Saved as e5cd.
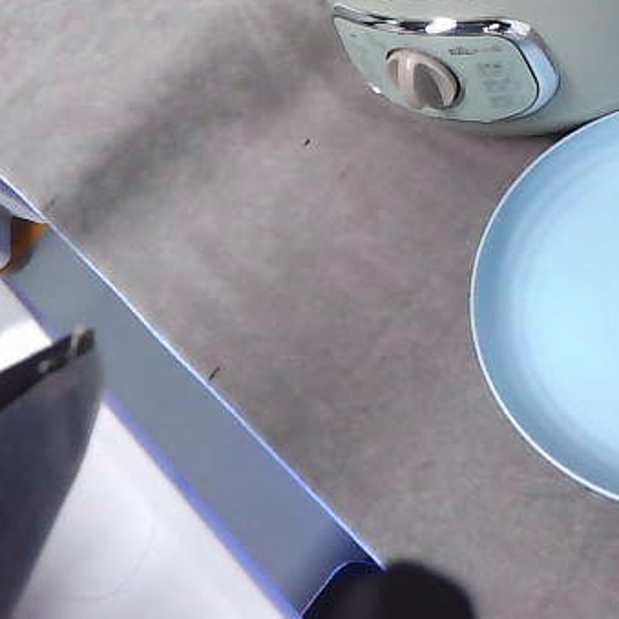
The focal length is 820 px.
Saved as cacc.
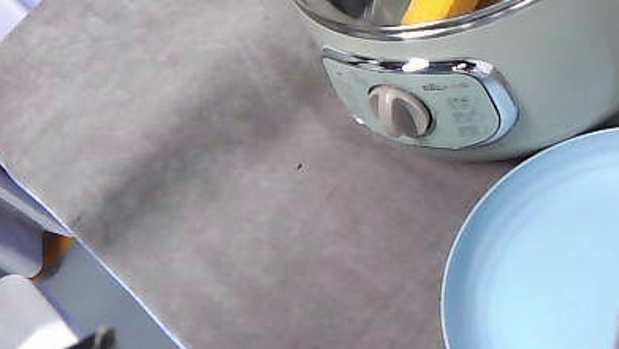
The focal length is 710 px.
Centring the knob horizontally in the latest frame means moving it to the left.
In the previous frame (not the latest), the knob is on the right.
